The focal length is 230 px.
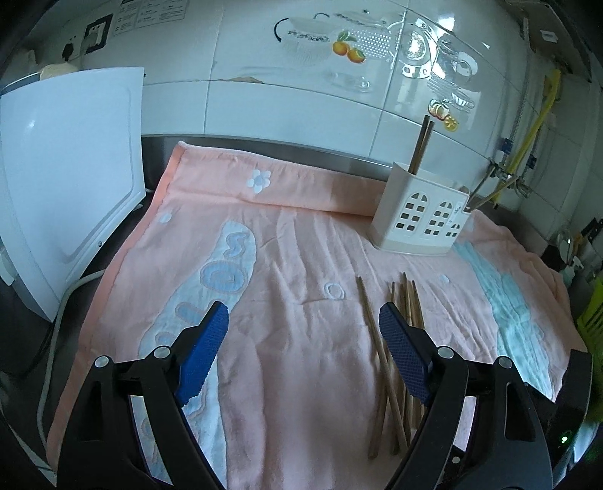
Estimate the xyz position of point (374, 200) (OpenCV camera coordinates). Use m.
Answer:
(0.143, -0.087, 0.447)

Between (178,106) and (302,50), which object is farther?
(178,106)

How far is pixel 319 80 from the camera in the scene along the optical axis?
34.2cm

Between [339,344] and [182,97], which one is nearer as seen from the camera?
[339,344]

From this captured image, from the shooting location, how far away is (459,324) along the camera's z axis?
272 mm

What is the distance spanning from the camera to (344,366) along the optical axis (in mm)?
205

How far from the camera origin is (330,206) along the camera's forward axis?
1.435 feet

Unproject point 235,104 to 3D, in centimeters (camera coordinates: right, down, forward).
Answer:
(-12.4, -25.3, 35.5)

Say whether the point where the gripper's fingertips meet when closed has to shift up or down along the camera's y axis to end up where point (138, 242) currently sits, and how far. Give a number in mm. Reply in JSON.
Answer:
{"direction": "up", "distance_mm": 36}

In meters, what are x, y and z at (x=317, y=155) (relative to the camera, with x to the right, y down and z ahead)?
(0.025, -0.164, 0.413)

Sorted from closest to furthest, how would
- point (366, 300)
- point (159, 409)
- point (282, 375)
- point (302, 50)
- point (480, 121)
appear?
point (159, 409), point (282, 375), point (366, 300), point (302, 50), point (480, 121)

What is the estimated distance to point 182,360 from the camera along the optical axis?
2.60 inches

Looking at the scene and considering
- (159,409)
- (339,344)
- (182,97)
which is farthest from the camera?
(182,97)

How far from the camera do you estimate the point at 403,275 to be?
343 mm

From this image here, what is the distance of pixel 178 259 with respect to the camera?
0.903ft

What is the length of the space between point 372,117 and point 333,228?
0.24 meters

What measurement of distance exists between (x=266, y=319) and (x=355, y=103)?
397 millimetres

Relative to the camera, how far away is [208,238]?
323 mm

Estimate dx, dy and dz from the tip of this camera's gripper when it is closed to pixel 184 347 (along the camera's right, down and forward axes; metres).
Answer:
(-0.045, 0.005, -0.058)

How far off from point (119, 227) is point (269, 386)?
0.34 metres

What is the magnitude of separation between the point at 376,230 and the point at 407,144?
213mm

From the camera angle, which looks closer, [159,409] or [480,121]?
[159,409]

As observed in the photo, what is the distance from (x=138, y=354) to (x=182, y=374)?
16.5 centimetres

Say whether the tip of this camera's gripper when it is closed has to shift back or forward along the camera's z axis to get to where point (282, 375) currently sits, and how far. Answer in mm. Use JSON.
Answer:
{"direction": "forward", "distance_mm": 57}

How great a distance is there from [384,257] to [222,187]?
31.2cm

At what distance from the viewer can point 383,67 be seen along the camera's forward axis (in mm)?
328

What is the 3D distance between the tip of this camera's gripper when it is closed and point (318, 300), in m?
0.14
